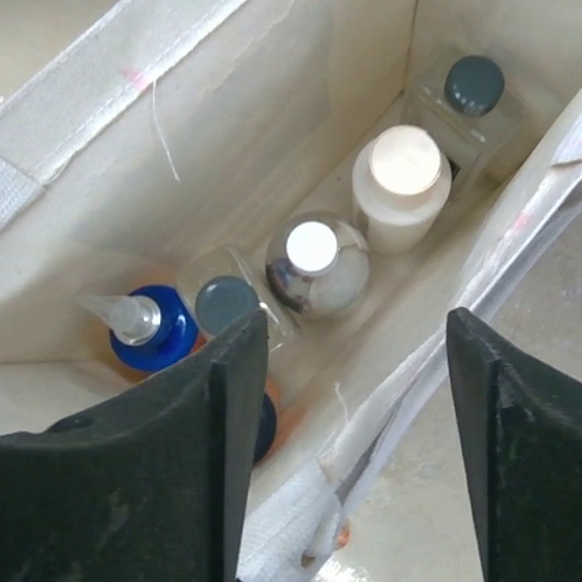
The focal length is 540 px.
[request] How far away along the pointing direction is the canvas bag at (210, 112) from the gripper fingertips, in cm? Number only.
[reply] 14.1
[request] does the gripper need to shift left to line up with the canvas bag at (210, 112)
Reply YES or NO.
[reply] YES.
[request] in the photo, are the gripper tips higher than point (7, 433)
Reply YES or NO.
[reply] YES.
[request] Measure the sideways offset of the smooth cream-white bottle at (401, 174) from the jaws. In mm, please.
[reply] 27 right
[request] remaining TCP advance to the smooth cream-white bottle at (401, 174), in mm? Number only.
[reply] 177
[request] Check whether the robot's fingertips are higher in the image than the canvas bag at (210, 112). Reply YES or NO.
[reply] NO.
